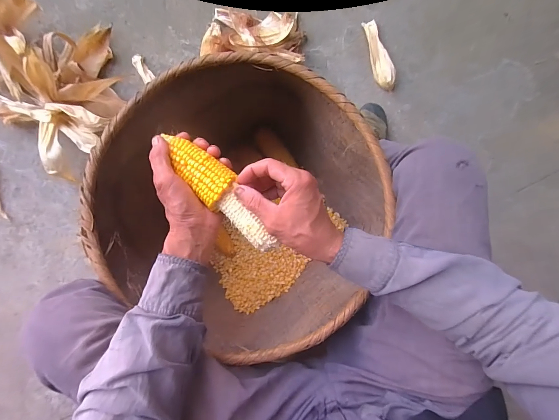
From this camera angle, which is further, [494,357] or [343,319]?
[343,319]

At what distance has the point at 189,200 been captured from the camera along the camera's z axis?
1.109 feet

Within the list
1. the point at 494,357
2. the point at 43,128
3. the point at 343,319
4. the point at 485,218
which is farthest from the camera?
the point at 43,128

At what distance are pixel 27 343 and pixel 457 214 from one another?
0.515 m

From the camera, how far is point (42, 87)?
0.715 meters

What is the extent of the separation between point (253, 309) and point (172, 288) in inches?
18.46

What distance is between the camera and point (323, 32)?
868 millimetres

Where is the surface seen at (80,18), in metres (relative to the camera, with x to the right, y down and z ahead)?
(-0.609, -0.584, 0.860)

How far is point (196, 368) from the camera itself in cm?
36.0

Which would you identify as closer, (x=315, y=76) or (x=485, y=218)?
(x=485, y=218)

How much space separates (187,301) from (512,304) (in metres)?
0.349

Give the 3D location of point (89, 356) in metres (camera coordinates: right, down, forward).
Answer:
(-0.212, 0.163, 0.314)

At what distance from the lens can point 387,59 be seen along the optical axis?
848 millimetres

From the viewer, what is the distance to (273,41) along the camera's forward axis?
0.802 m

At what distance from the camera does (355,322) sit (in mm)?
466

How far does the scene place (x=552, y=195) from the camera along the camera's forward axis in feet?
2.716

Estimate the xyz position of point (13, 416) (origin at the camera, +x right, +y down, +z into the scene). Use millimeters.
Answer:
(-711, 552, 753)

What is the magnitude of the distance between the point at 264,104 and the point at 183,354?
0.589m

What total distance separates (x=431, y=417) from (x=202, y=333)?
1.005ft

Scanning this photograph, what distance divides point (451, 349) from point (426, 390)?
7.4cm

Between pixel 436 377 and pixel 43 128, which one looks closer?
pixel 436 377

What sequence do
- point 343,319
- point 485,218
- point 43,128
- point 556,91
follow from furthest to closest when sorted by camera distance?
point 556,91
point 43,128
point 343,319
point 485,218

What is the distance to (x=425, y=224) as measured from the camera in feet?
1.179
